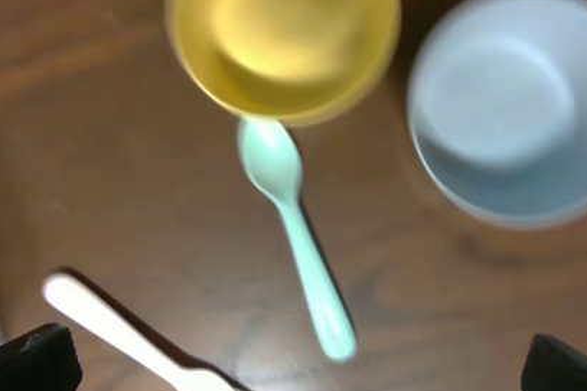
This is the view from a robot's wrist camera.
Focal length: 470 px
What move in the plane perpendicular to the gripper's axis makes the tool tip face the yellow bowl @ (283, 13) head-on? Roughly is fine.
8 millimetres left, then 54 millimetres up
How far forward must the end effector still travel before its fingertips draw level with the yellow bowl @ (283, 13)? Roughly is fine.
~236 millimetres
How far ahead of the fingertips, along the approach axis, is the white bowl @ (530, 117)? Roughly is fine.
~206 millimetres
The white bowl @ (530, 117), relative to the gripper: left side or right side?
Right
